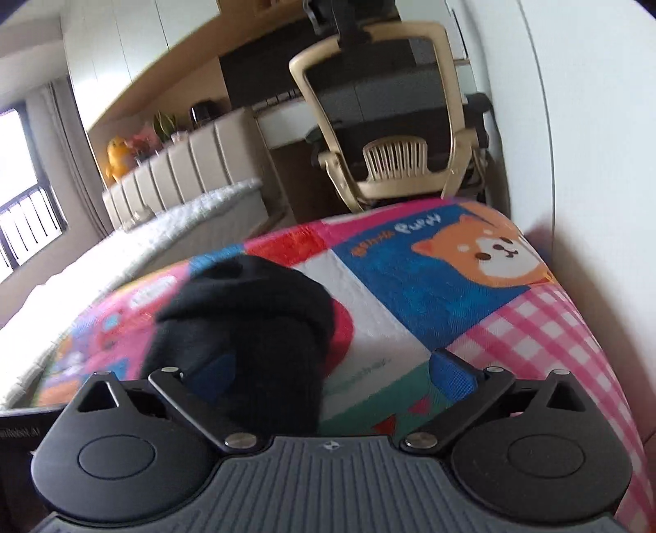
Query: depth of the spot at pixel x=495, y=52
Measure in millimetres.
Result: 456
Query: Estimate the depth separation of the spot at pixel x=156, y=216 relative to the spot at pixel x=340, y=419. Measure in millimetres.
Result: 1295
Query: How far is the spot at pixel x=216, y=44 from where the picture was taken, in millimetres?
Result: 1248
Query: Which object has the greater depth, the spot at pixel x=575, y=440 or the spot at pixel x=219, y=29?
Result: spot at pixel x=219, y=29
